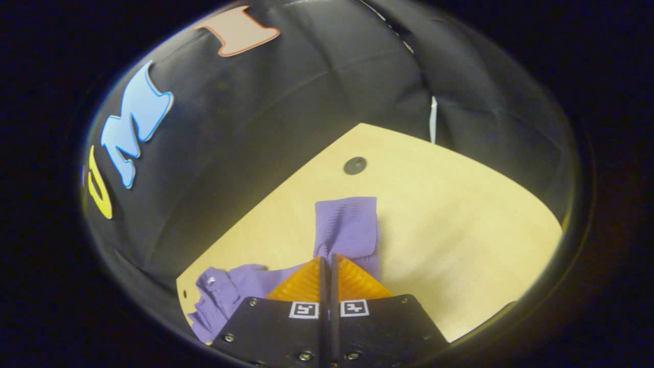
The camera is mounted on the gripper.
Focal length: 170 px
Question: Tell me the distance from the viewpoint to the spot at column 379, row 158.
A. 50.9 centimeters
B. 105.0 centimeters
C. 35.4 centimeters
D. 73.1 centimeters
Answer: C

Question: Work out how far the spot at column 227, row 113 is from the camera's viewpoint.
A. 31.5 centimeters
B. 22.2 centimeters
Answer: A

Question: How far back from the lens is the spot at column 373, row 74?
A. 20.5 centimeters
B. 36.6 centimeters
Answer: B

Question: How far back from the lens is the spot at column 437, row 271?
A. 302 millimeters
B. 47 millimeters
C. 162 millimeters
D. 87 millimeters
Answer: C

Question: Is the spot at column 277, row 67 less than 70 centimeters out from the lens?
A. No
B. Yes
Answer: B

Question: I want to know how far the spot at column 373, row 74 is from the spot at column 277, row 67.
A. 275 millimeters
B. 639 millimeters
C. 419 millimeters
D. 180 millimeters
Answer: A

